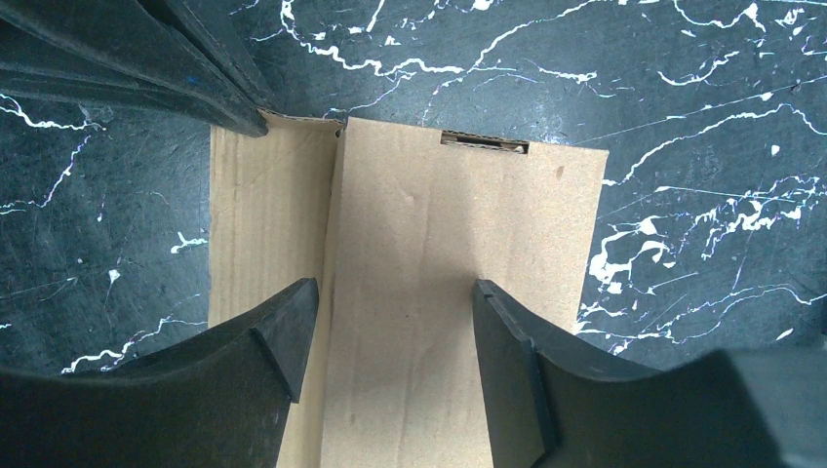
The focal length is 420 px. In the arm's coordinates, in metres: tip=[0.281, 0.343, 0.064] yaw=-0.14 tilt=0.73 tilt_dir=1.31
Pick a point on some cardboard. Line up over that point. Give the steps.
Cardboard: pixel (449, 214)
Spot straight below the gripper: (391, 288)
Gap right in the picture: about 0.018 m
Gap up in the picture: about 0.027 m
Picture right, in the arm's axes = (cos(yaw), sin(yaw)) = (cos(-0.14), sin(-0.14)) = (0.990, -0.140)
Picture up, in the arm's axes = (-sin(yaw), cos(yaw)) = (0.140, 0.990)
Move = gap right * picture right + gap up * picture up = 0.018 * (0.990, -0.140) + 0.027 * (0.140, 0.990) = (0.022, 0.024) m
Goal = tip + move = (0.281, 0.343) + (0.022, 0.024) = (0.303, 0.367) m
Length of the move = sqrt(0.022^2 + 0.024^2) = 0.033 m
Lined up before moving (within 0.02 m)? 0.033 >= 0.02, so no
